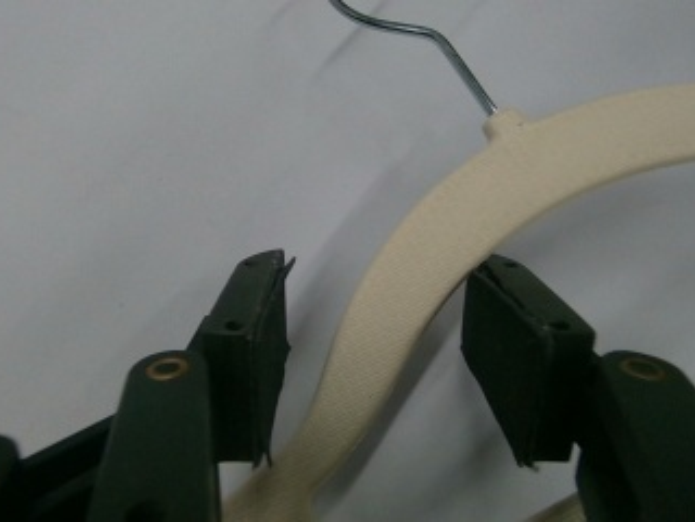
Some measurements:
### what is the distance from camera to point (350, 55) minus the distance to point (35, 325)
33 millimeters

### Can you tell how far point (111, 266) is from the camera?
A. 230 millimeters B. 128 millimeters
B

### Does point (633, 388) appear closer to the camera than point (122, 118) in this picture?
A. Yes B. No
A

